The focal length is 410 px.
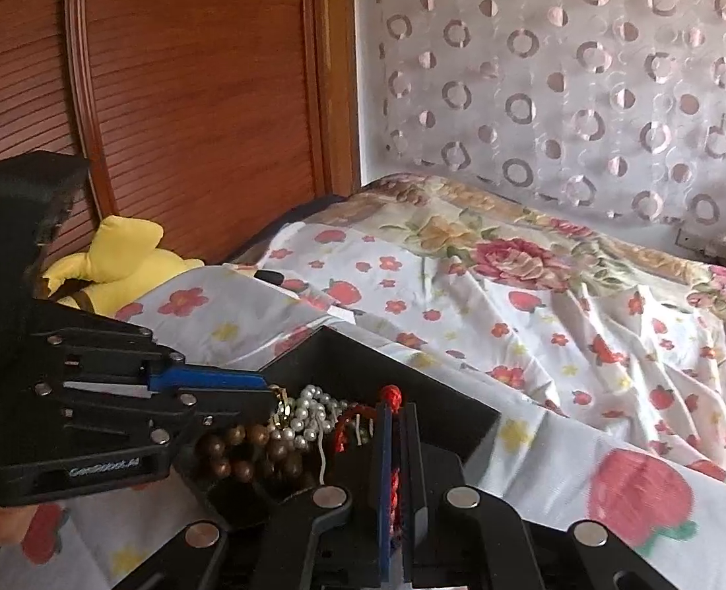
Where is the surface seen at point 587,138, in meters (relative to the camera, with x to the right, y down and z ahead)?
(0.997, -0.724, 1.540)

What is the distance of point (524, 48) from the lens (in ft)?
4.902

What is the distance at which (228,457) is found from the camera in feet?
0.667

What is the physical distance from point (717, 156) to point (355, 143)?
189.3cm

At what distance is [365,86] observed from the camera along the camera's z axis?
6.752 ft

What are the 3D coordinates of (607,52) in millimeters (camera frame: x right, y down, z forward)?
(1014, -1066, 1278)

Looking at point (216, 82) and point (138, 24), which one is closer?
point (138, 24)

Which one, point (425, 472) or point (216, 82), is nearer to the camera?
point (425, 472)

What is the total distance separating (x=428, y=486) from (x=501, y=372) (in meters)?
0.593

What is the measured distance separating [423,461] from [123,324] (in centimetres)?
17.2

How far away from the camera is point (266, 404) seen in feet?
0.621

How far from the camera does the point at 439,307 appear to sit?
0.819 m

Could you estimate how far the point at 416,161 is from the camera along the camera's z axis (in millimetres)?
2129

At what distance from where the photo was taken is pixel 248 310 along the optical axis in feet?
1.253

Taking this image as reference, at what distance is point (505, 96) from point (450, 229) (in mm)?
1049

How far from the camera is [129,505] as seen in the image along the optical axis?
0.207m

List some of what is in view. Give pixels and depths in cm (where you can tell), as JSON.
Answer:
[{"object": "yellow toy", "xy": [127, 261], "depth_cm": 62.2}, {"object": "bracelet", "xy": [395, 498]}, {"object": "wooden wardrobe", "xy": [166, 37], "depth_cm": 71.0}]

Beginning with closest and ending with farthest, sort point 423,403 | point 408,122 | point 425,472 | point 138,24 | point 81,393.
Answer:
point 425,472
point 81,393
point 423,403
point 138,24
point 408,122
